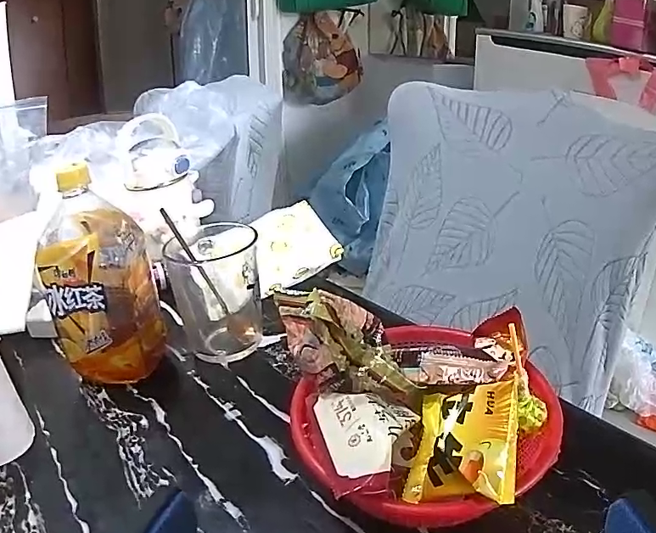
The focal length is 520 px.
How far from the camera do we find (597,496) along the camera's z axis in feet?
0.99

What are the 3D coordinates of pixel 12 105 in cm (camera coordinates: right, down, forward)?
(-44.8, -24.0, 61.6)

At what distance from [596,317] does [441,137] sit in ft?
1.10

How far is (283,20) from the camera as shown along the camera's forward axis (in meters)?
1.97

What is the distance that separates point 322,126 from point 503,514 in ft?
6.83

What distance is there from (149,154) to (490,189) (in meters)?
0.45

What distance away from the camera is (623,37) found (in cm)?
126.5

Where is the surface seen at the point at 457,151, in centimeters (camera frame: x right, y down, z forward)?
(18.2, -16.9, 72.3)

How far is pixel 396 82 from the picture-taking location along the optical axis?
7.500 feet

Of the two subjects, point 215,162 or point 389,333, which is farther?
point 215,162

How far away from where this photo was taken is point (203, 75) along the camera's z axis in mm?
2142

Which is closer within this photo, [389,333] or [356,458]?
[356,458]

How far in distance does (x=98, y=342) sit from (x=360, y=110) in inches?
79.68

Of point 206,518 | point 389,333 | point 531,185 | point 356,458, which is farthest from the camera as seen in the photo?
point 531,185

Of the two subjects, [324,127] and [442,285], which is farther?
[324,127]

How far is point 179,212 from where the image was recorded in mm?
597

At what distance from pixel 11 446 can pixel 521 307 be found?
23.81 inches

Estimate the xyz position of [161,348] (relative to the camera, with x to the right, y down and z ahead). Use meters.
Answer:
(-0.158, 0.072, 0.470)

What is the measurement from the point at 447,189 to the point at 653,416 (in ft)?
3.46

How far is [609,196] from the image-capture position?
22.59 inches

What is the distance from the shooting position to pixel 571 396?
0.60 meters

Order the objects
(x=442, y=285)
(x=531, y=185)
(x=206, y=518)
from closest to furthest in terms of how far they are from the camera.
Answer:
1. (x=206, y=518)
2. (x=531, y=185)
3. (x=442, y=285)

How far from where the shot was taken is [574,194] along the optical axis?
0.61m
